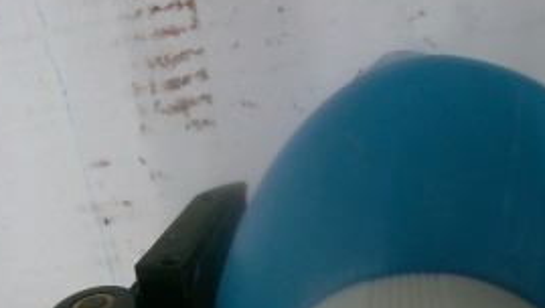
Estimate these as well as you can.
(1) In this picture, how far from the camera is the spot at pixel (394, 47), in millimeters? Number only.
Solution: 205
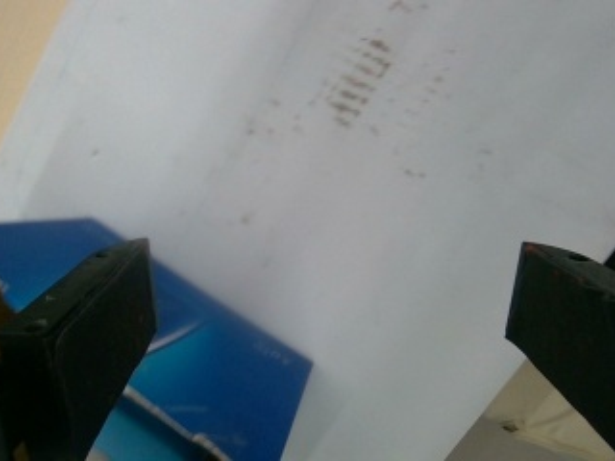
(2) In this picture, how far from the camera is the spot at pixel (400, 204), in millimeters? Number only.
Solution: 351
